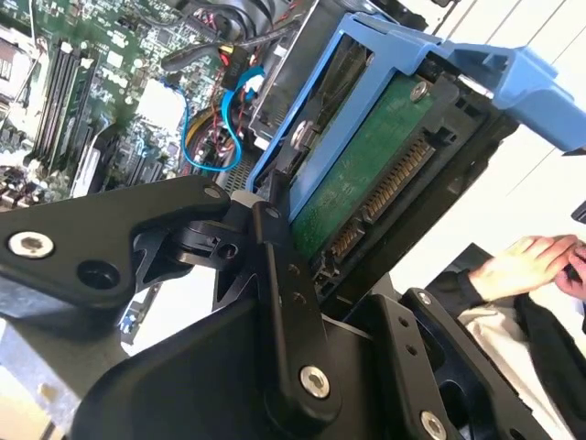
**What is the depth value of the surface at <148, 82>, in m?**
0.380

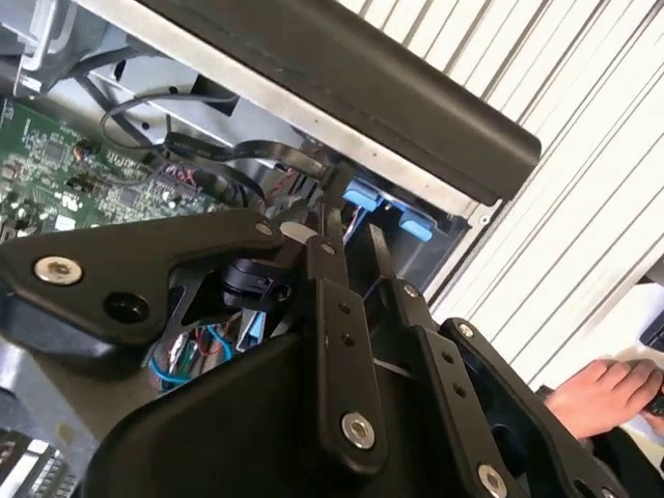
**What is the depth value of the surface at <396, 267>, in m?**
0.252

